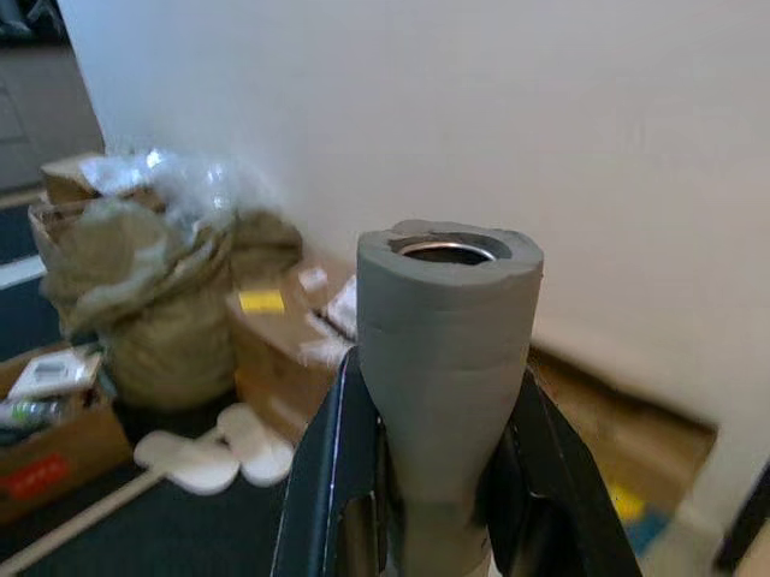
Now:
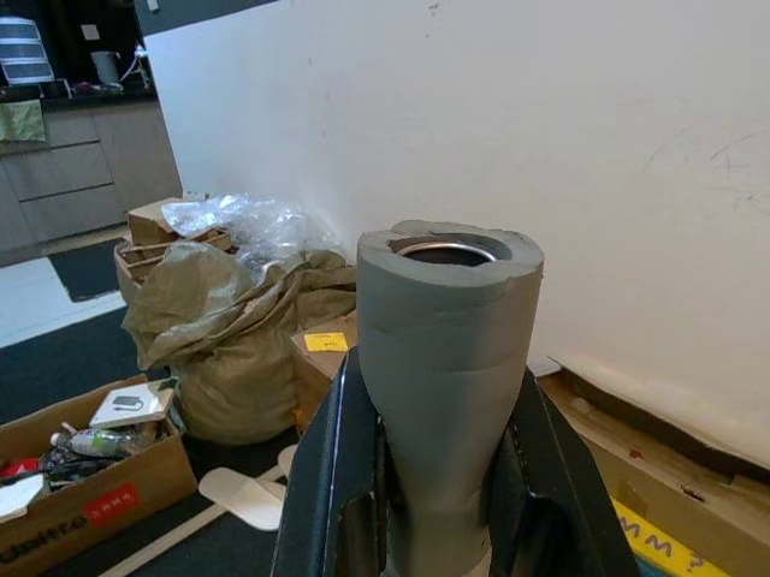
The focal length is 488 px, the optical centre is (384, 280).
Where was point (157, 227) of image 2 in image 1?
[75, 185]
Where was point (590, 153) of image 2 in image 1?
[520, 106]
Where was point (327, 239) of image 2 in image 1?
[261, 196]
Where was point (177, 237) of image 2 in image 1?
[98, 195]
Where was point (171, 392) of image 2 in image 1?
[99, 358]
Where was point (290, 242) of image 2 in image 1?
[222, 199]
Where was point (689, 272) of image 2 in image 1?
[610, 224]
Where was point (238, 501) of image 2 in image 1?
[177, 465]
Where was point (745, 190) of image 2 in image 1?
[660, 144]
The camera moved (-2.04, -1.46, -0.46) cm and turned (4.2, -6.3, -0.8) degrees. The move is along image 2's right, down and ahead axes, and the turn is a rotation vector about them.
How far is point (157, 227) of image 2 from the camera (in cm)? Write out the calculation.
Same point in image 1: (75, 185)
Lens distortion: small
Without the rotation = (75, 185) rotated by (-4.2, 6.3, 0.8) degrees = (149, 223)
Shift in x = 149 - 157 = -8 px, too small to triangulate
Depth ~ 148.7 cm
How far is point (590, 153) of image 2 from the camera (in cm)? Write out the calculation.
Same point in image 1: (520, 106)
Lens distortion: small
Without the rotation = (520, 106) rotated by (-4.2, 6.3, 0.8) degrees = (578, 142)
Shift in x = 578 - 590 = -12 px
Pixels from centre = 578 - 384 = 194 px
Depth = (focal length * move right - pixels from centre * move ahead) / shift = (488 * (-2.04) - 194 * (-0.46)) / (-12) = (-995.52 - (-89.24)) / (-12) = -906.28 / (-12) = 75.5 cm
